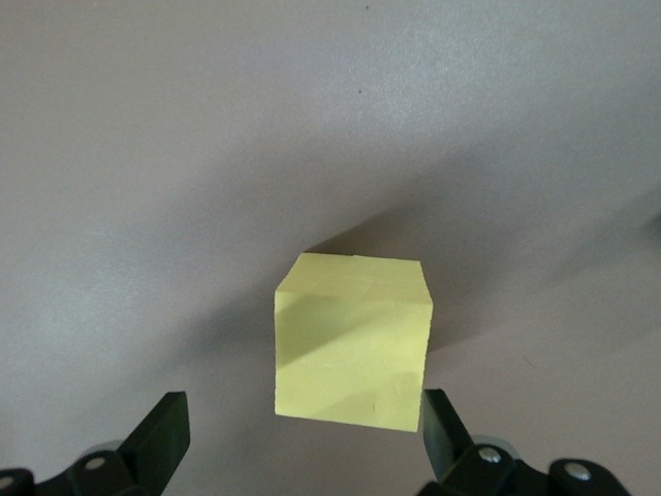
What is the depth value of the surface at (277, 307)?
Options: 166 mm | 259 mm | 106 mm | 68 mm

166 mm

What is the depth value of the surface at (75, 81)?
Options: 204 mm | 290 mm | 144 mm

204 mm

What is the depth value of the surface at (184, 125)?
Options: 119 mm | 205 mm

205 mm

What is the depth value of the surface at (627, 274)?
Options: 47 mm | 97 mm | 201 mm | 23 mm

201 mm

